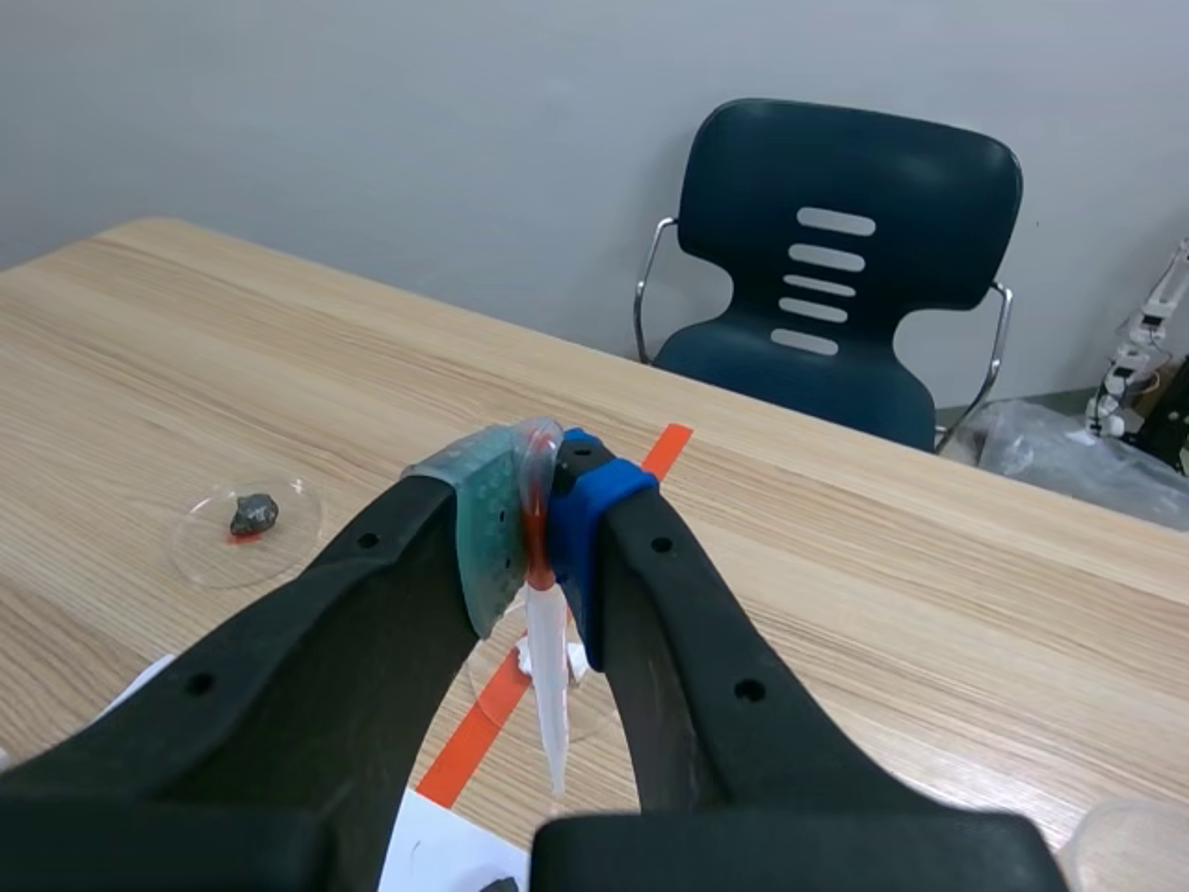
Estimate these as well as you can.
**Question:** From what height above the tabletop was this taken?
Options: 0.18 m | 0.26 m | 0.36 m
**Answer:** 0.36 m

